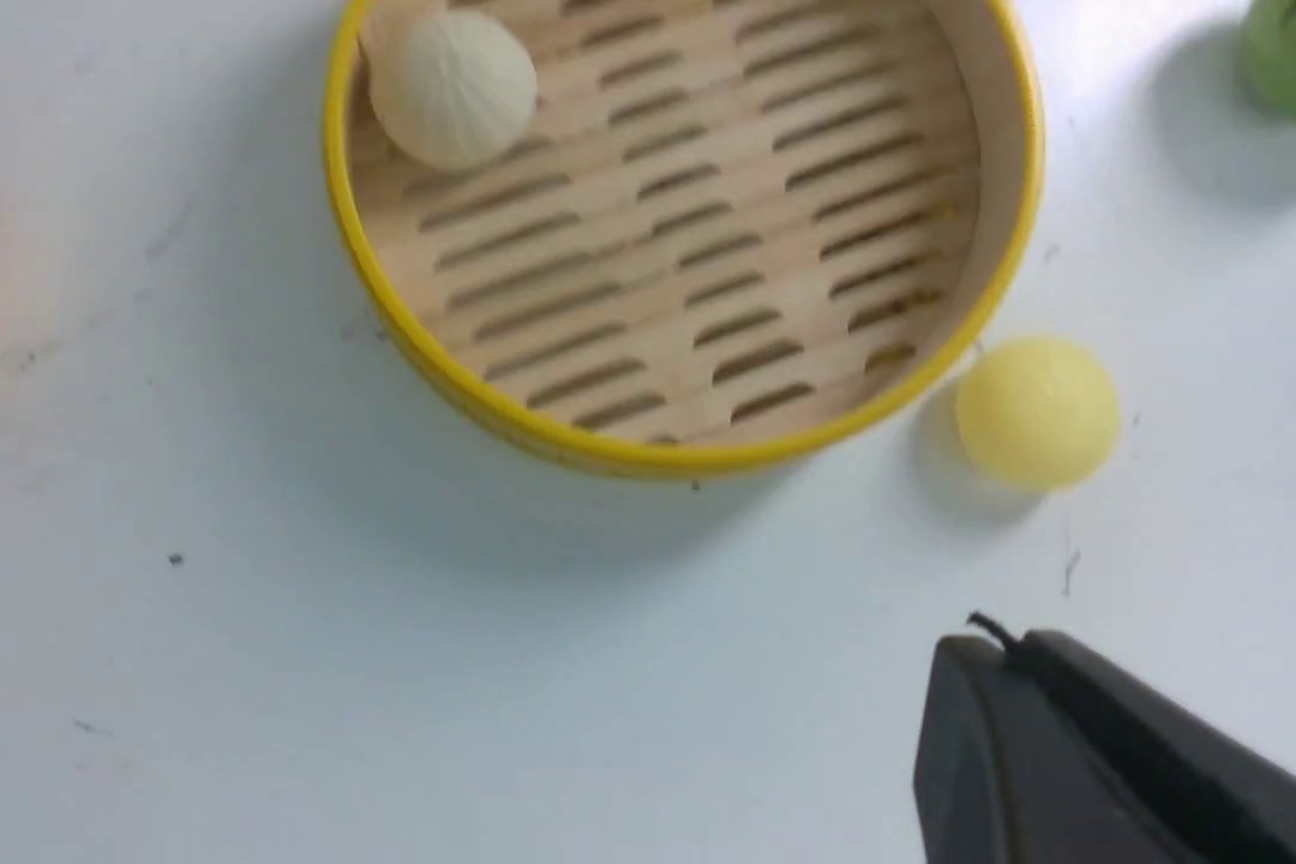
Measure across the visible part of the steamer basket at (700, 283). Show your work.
Actual size ≈ 21.0 cm
Opposite edges: (346, 238), (1026, 238)
Size in the image = 1026 − 346 = 680 px
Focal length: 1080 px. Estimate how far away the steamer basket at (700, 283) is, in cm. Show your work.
Depth = focal length × actual size / size in the image = 1080 × 21.0 / 680 = 33.4 cm
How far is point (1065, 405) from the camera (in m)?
0.366
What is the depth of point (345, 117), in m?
0.333
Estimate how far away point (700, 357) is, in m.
0.363
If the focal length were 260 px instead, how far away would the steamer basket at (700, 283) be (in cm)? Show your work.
Depth = focal length × actual size / size in the image = 260 × 21.0 / 680 = 8.0 cm
